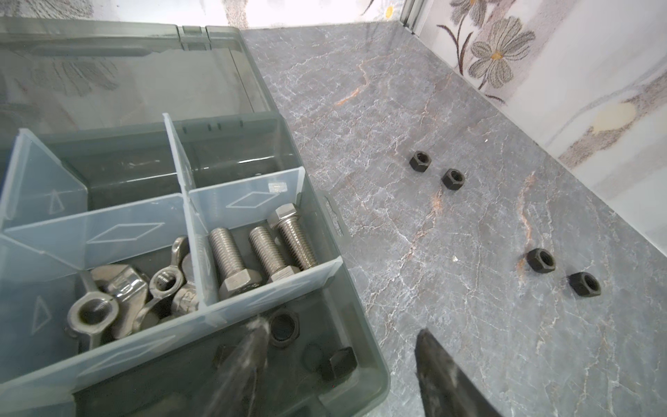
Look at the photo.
**distance camera the loose black nuts @ <452, 178>
a. 0.272 m
b. 0.133 m**
a. 0.272 m

**What's the camera's distance to point <549, 276>?
a. 0.237 m
b. 0.067 m
c. 0.127 m
d. 0.445 m**
a. 0.237 m

**Point <348, 17> — depth?
a. 0.320 m
b. 0.464 m**
b. 0.464 m

**Distance between the loose black nuts @ <452, 178> and point <191, 47> please
a. 0.765 m
b. 0.350 m**
b. 0.350 m

**Of point <191, 47> and point <426, 56>, which one is farther from the camera?
a. point <426, 56>
b. point <191, 47>**
a. point <426, 56>

**What's the distance to point <97, 401> from the camera position?
a. 0.122 m
b. 0.177 m**
a. 0.122 m

**Between point <532, 36> and point <263, 166>, which is at greater depth?
a. point <532, 36>
b. point <263, 166>**
a. point <532, 36>

**Work out how far point <97, 401> is from point <532, 36>.
a. 0.639 m
b. 1.027 m**
a. 0.639 m

